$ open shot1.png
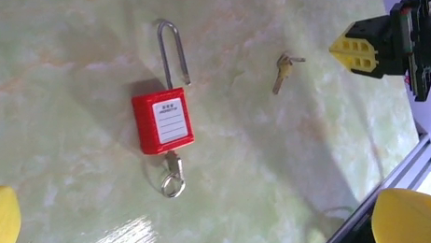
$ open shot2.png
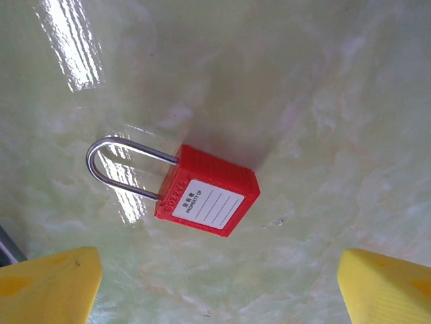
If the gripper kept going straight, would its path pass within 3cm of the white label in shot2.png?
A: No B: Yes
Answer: B
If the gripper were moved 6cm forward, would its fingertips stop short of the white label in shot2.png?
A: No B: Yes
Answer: A
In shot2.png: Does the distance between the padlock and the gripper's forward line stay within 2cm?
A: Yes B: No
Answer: A
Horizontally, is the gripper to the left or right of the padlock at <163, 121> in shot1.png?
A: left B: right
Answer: B
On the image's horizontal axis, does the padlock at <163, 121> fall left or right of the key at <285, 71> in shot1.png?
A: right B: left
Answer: B
